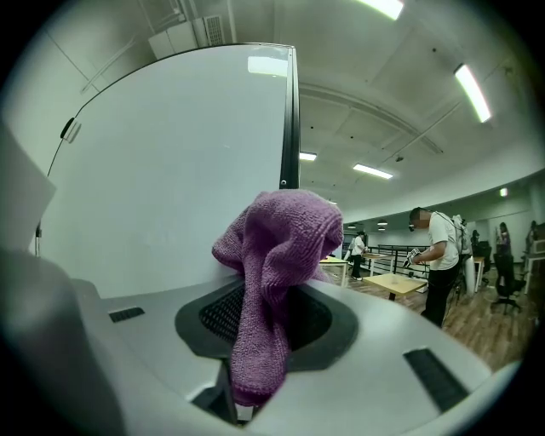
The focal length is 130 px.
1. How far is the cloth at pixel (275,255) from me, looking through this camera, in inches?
2.9 in.
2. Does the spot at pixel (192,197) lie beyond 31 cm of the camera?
No.
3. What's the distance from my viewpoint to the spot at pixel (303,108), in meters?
2.023 m.
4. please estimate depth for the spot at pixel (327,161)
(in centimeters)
367.6 cm.
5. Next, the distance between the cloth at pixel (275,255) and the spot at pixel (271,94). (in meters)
0.226 m.
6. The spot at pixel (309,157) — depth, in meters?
2.469 m.
